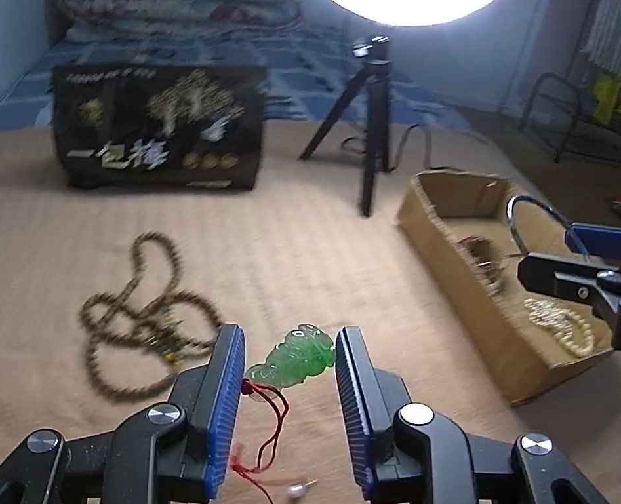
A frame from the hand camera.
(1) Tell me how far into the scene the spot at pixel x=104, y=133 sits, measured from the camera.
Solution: 37.3 cm
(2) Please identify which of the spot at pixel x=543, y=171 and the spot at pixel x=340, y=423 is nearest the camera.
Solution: the spot at pixel x=340, y=423
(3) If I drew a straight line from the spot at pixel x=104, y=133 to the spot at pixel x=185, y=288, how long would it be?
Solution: 19.5 cm
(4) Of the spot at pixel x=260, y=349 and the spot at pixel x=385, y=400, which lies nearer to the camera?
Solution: the spot at pixel x=385, y=400
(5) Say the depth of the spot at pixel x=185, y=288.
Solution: 33.2 cm
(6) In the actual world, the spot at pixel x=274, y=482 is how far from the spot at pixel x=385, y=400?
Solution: 18.7 cm
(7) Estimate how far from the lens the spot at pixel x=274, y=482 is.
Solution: 22.7 cm
